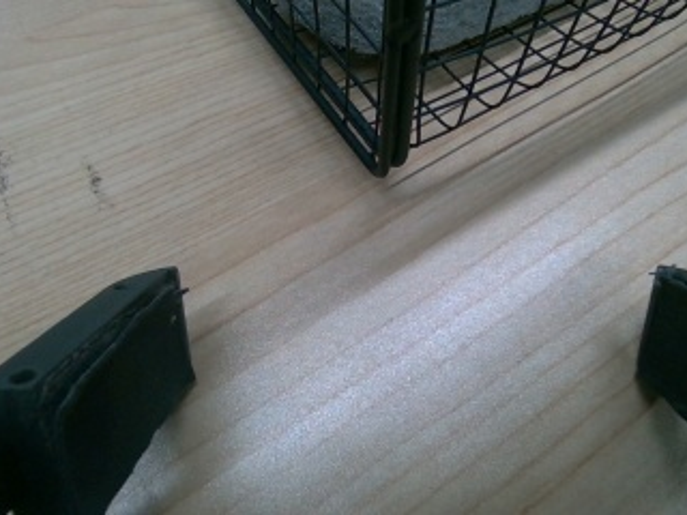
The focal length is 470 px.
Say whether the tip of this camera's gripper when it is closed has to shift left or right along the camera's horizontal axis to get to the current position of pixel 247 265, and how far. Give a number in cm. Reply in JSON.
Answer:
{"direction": "left", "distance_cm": 3.7}

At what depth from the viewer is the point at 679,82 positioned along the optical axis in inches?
5.09

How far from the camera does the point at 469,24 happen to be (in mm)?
135

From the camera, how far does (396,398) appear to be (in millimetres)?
95

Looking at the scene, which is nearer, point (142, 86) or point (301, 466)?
point (301, 466)

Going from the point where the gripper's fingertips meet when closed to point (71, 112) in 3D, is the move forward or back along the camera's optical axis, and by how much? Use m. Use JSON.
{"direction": "forward", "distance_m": 0.021}

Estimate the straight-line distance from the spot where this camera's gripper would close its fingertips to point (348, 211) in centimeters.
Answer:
2.3

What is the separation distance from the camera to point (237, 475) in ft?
0.295

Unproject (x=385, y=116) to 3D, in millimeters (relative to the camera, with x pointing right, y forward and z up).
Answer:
(9, 94, 28)

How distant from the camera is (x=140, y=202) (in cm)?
11.9

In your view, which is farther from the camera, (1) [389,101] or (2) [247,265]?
(2) [247,265]

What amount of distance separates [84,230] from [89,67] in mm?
58

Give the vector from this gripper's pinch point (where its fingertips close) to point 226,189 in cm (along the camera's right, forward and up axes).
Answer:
(-4.4, 0.7, 2.5)

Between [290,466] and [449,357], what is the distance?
0.039 metres

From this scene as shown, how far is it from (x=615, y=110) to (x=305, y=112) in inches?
3.38

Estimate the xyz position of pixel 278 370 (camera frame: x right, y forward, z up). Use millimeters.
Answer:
(-14, 98, -24)

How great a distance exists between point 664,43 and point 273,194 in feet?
0.414

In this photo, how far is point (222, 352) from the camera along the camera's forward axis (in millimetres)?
101

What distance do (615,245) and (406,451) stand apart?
68mm

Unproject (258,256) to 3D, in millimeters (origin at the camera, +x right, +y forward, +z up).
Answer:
(-20, 111, 0)

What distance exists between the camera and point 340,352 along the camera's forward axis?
99mm

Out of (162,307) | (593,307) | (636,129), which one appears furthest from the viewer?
(636,129)

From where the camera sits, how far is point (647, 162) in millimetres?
118

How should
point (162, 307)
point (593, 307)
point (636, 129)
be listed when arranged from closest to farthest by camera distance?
point (162, 307) → point (593, 307) → point (636, 129)

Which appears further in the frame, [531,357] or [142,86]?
[142,86]

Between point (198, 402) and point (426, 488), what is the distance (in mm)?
48

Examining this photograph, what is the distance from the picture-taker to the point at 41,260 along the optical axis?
0.370 feet
